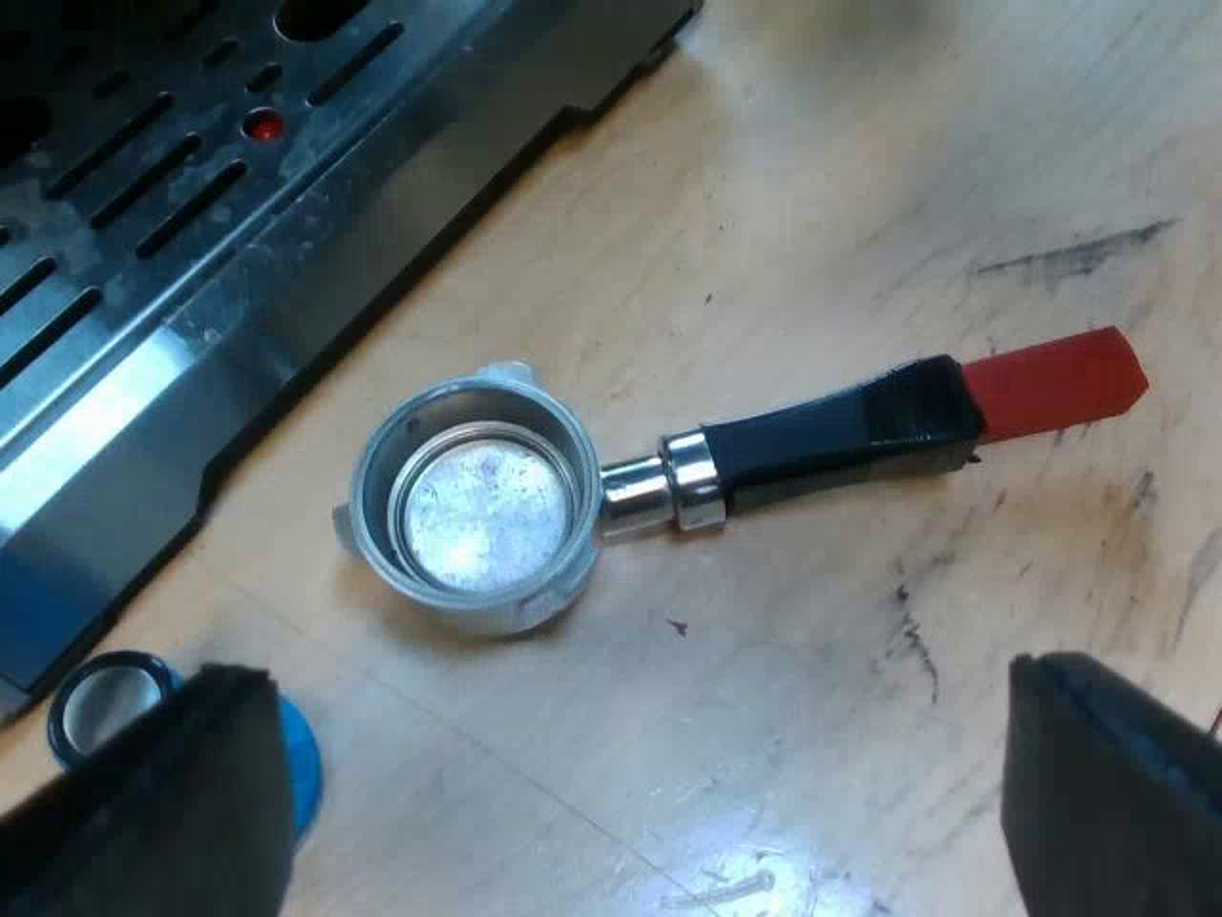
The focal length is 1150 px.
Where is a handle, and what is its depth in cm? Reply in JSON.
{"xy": [913, 421], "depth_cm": 29.6}
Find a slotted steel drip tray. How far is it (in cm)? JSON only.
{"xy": [226, 172], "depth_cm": 29.3}
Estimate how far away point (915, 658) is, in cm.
29.8
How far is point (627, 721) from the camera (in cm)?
28.9
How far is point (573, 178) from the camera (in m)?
0.366
